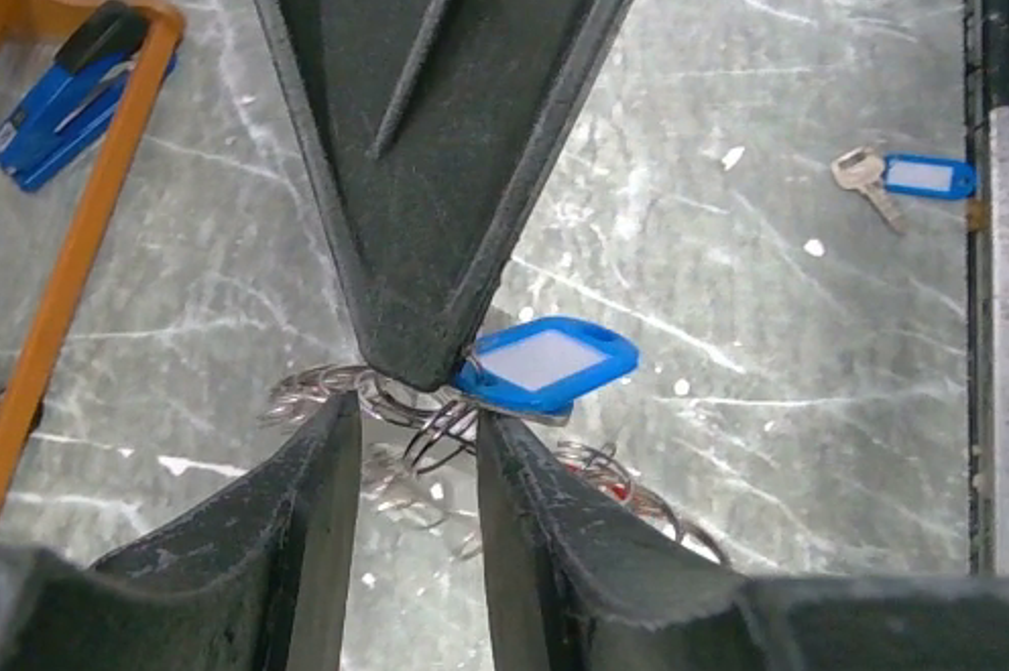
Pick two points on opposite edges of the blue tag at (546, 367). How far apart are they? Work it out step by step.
Actual span ≈ 1.8 cm
Edges: (546, 318), (546, 413)
Span in pixels = 413 - 318 = 95 px
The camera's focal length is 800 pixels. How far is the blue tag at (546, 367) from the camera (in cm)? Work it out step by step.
Depth = focal length × actual span / span in pixels = 800 × 1.8 / 95 = 15.2 cm
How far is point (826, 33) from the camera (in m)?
0.476
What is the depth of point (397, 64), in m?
0.118
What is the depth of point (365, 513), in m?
0.440
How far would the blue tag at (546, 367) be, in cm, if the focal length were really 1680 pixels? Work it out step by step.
Depth = focal length × actual span / span in pixels = 1680 × 1.8 / 95 = 31.8 cm
